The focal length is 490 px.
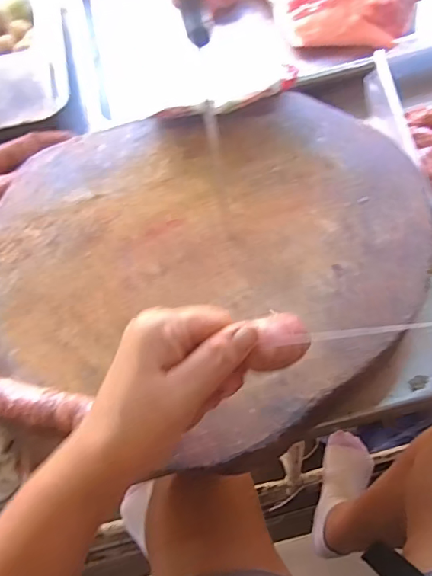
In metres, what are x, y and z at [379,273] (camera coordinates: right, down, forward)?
(0.150, -0.013, 0.442)

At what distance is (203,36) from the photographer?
1.076ft

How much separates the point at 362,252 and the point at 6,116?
461mm

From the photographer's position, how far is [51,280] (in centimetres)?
48.7

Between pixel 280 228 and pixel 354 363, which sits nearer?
pixel 354 363

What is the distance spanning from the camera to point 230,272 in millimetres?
465

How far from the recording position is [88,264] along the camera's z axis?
1.611 ft

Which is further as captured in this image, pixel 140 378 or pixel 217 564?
pixel 217 564

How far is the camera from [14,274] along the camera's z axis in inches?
19.50

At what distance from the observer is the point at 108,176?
0.541 metres

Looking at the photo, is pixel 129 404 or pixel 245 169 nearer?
pixel 129 404

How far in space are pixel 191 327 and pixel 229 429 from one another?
6.07 inches

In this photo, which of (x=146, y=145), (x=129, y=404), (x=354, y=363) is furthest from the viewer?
(x=146, y=145)

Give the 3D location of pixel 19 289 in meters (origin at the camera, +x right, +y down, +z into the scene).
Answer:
(-0.187, 0.004, 0.485)

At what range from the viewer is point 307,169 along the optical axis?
51.7cm

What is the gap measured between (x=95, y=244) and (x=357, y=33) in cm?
47.8

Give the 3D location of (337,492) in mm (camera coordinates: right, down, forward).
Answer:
(211, 356, 816)

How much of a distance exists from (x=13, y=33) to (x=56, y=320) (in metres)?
0.498

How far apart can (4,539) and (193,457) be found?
6.39 inches

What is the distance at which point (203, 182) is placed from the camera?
0.522 m

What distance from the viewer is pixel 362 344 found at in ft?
1.326

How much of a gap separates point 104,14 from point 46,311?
1.829 feet

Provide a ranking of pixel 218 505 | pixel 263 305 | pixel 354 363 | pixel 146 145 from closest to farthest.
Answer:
pixel 354 363
pixel 263 305
pixel 218 505
pixel 146 145
